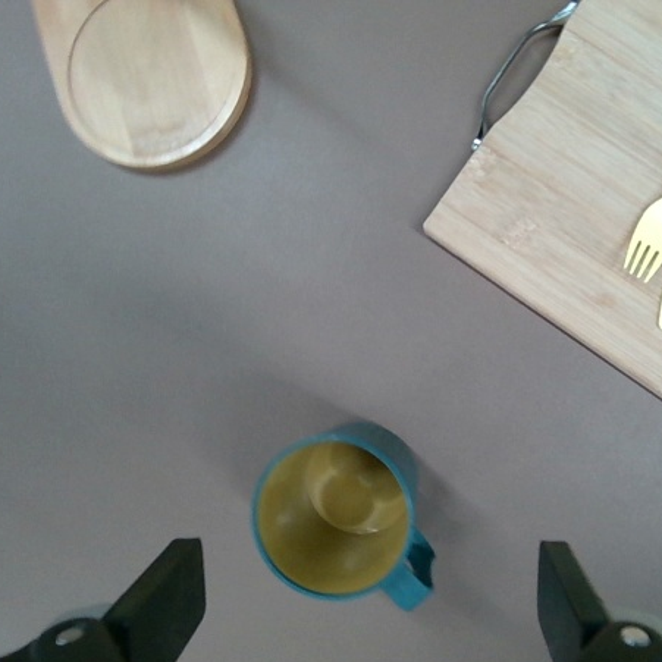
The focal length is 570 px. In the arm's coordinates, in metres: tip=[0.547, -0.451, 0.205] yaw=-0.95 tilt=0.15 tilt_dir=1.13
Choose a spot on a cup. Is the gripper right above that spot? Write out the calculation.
Cup: pixel (335, 532)
Going straight down, the gripper lands at: (414, 469)
Offset right in the image ≈ -0.052 m
Offset up in the image ≈ -0.042 m
Image right, in the arm's axes = (cos(yaw), sin(yaw)) = (cos(-0.95), sin(-0.95)) = (0.582, -0.813)
Image up, in the arm's axes = (-sin(yaw), cos(yaw)) = (0.813, 0.582)
Move = offset right · image right + offset up · image up = -0.052 · (0.582, -0.813) + (-0.042) · (0.813, 0.582) = (-0.064, 0.018) m
Goal = tip + move = (0.547, -0.451) + (-0.064, 0.018) = (0.483, -0.433) m
Distance to move = √((-0.064)² + 0.018²) = 0.066 m
Lined up (within 0.02 m)? 0.066 ≥ 0.02, so no
